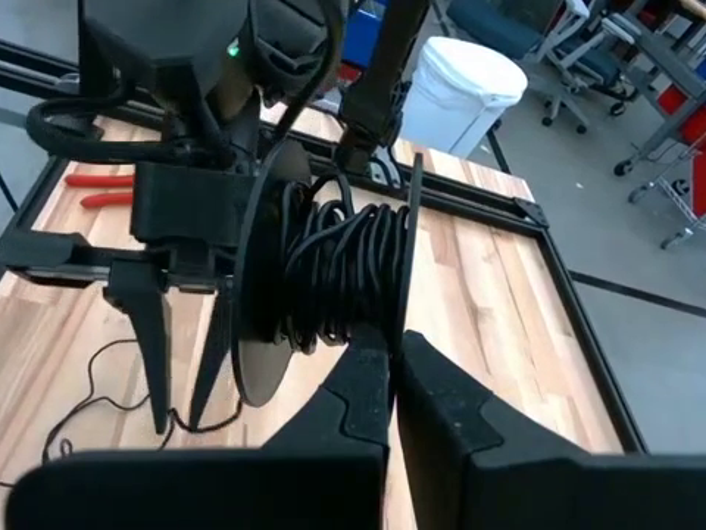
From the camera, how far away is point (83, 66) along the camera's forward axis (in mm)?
577

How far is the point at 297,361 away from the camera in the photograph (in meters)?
0.503

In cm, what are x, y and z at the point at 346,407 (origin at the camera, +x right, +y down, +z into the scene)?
(-0.1, 2.0, 6.8)

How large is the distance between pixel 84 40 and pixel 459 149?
164.1 centimetres

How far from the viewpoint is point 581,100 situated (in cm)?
393.2

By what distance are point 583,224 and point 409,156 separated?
215.0 centimetres

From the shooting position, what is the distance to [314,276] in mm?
126

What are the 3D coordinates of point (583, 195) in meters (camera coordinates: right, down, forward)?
(1.386, -0.422, 2.881)

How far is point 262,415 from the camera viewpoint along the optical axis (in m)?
0.450

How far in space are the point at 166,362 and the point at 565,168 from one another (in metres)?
3.202

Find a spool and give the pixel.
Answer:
[264, 317]

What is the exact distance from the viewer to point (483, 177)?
0.912 meters

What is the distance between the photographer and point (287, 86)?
10.84 inches

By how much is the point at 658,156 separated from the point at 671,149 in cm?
10.2

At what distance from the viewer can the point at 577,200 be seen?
110.48 inches

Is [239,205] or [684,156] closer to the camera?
[239,205]

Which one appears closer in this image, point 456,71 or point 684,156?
point 456,71

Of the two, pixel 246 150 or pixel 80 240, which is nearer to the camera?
pixel 80 240
